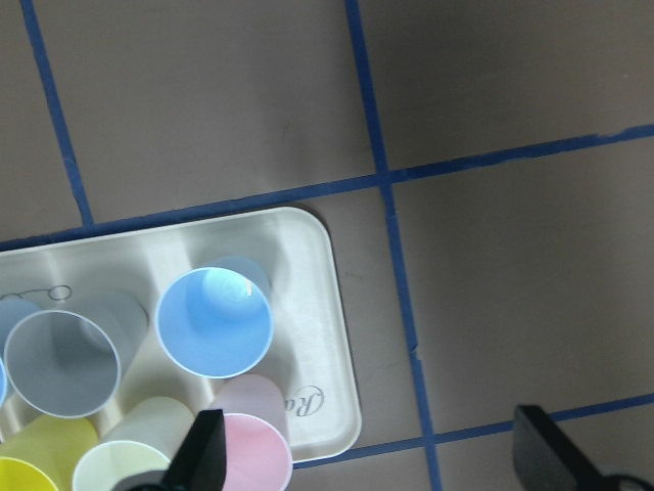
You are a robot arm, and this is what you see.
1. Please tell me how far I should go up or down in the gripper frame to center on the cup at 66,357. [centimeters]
The gripper should go 5.1 centimeters down.
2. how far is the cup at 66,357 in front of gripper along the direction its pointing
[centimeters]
Still 20.6 centimeters.
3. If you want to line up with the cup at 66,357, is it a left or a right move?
Left, judging by the image.
